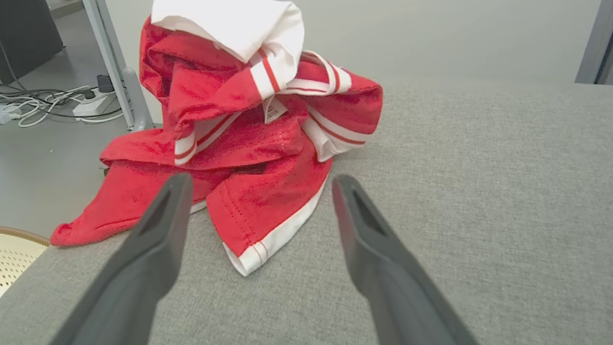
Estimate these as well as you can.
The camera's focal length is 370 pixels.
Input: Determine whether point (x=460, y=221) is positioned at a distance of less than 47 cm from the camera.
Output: Yes
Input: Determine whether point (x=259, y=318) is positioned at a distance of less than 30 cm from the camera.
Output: Yes
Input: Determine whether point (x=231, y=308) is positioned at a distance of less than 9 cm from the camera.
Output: No
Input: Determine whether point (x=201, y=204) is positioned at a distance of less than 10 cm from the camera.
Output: No
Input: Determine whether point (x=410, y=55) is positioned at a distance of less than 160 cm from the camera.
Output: Yes
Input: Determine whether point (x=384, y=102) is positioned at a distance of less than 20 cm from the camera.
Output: No
